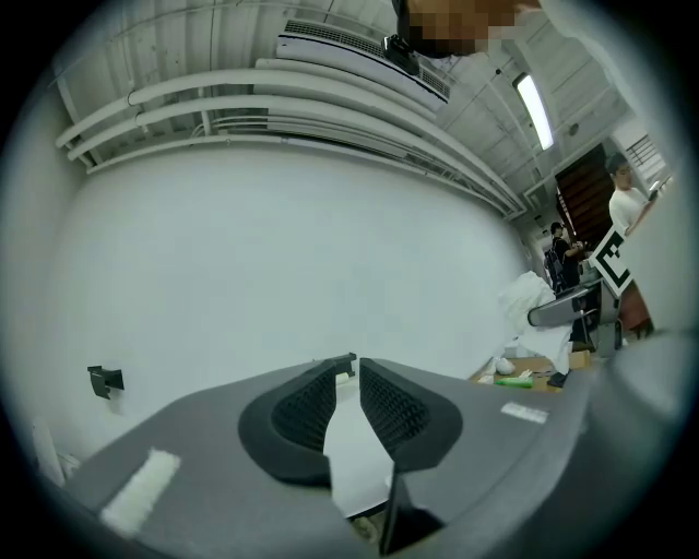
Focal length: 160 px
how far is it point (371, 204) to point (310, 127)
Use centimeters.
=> 78.3 cm
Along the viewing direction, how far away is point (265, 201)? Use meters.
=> 0.852 m
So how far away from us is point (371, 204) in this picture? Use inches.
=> 44.4 in
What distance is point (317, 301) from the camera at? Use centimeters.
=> 78.0 cm
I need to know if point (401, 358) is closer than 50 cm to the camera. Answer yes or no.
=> no
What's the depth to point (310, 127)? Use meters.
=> 0.970 m
